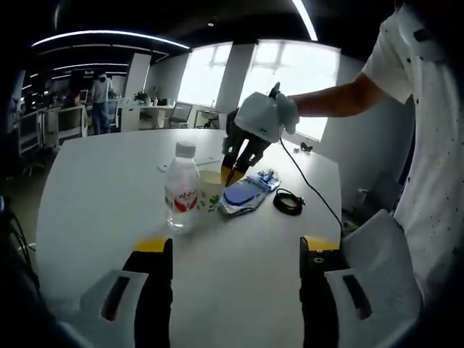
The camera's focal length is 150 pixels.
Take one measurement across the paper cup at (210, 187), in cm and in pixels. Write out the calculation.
Actual size ≈ 8.8 cm
Opposite edges: (208, 213), (212, 171)
Size in pixels = √((212 - 208)² + (213 - 171)²) = 42 px
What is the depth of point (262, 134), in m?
0.206
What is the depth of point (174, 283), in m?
0.176
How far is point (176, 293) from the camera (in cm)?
16.1
